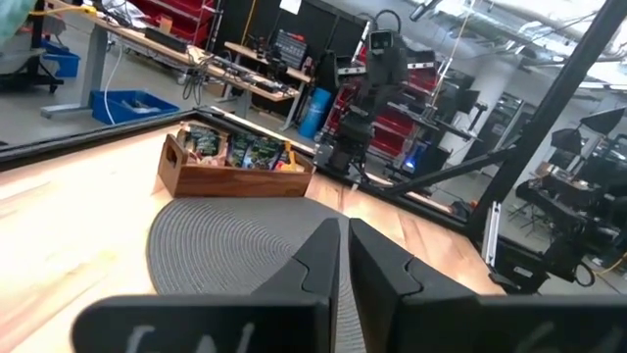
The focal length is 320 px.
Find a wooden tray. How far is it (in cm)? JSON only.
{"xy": [190, 179], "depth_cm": 43.2}
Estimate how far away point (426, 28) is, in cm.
456.6
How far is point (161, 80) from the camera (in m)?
3.619
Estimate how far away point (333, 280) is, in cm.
6.6
